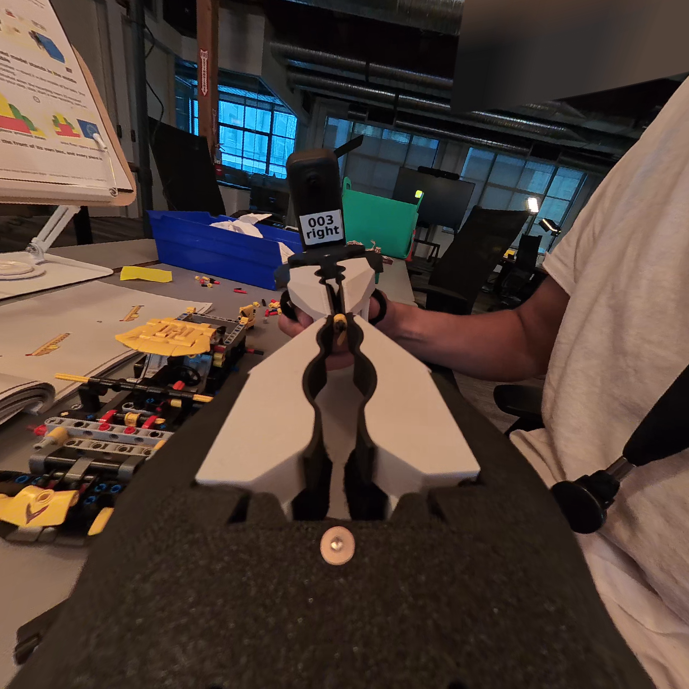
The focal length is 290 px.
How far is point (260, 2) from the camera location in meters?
4.091

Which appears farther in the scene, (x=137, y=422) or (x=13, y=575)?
(x=137, y=422)

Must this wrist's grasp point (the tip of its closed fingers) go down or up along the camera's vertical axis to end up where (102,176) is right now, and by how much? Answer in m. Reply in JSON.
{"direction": "up", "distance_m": 0.246}

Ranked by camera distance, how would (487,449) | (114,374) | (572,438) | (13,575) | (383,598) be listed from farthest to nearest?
(114,374), (572,438), (13,575), (487,449), (383,598)

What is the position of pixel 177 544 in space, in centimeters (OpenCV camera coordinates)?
(-3.1, 3.7, 5.3)

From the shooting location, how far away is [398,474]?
0.222 feet

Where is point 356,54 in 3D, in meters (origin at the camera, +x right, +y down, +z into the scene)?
(0.180, -4.465, 4.455)

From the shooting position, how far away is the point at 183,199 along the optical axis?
1.296 metres

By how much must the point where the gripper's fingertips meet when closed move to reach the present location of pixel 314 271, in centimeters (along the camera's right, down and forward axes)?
(-2.3, -4.1, 6.6)

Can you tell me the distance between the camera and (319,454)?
7.4 cm

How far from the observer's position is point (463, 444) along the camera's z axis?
0.072 m

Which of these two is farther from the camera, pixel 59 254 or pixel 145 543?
pixel 59 254

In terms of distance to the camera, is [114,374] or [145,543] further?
[114,374]

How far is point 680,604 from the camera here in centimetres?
16.3

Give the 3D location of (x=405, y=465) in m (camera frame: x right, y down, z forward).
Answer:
(0.014, 0.028, 0.067)

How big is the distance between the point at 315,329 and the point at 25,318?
41.1 centimetres

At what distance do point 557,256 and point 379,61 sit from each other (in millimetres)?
5937

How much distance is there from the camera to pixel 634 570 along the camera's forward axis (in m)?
0.189

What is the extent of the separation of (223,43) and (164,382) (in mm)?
6551

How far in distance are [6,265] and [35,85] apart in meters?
0.248

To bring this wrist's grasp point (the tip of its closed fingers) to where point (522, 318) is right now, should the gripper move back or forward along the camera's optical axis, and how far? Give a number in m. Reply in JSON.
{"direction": "forward", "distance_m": 0.219}

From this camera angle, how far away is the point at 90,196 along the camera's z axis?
41.7 cm

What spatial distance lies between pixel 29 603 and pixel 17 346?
257mm

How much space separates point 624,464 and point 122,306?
557 mm

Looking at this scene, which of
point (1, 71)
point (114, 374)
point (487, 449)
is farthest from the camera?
point (1, 71)

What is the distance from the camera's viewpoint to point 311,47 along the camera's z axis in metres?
4.536

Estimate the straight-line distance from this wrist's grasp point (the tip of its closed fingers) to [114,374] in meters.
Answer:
0.266
